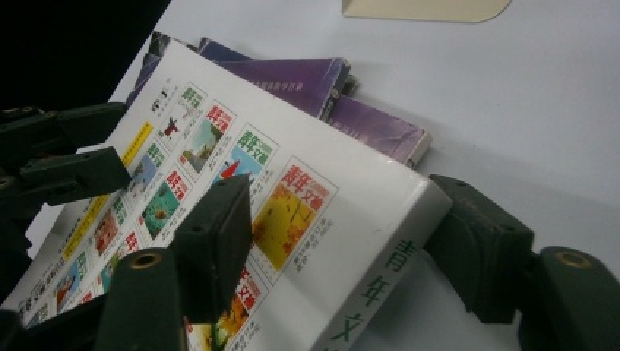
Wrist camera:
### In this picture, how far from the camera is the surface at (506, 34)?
0.122 m

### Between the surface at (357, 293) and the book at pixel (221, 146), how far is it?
0.080 m

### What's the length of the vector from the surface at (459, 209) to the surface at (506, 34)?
0.090 m

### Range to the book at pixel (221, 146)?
0.124 m

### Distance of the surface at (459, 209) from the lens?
0.073 m

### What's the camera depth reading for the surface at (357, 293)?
0.069 m

